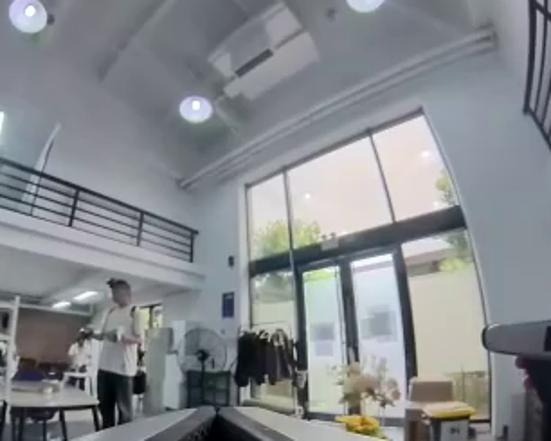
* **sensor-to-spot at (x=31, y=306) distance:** 493cm
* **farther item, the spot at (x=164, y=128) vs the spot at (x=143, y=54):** the spot at (x=164, y=128)
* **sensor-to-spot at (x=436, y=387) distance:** 252cm
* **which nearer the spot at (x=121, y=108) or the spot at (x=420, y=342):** the spot at (x=420, y=342)
